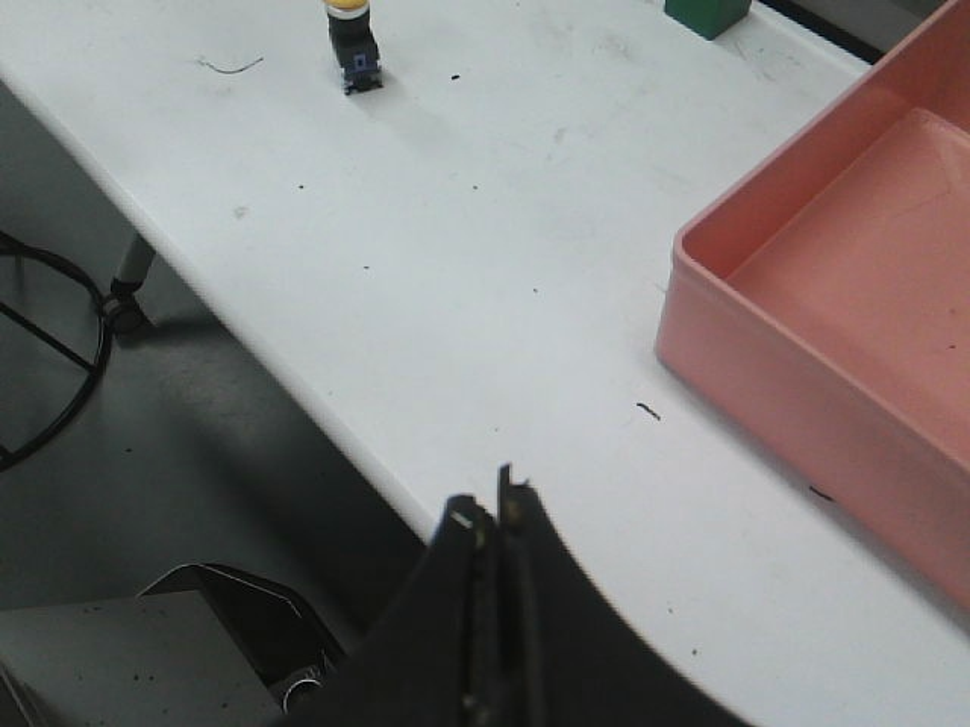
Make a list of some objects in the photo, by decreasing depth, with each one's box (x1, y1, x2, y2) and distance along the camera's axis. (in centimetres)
1. black and yellow figurine: [324, 0, 382, 94], 51.4 cm
2. pink plastic bin: [658, 0, 970, 609], 45.4 cm

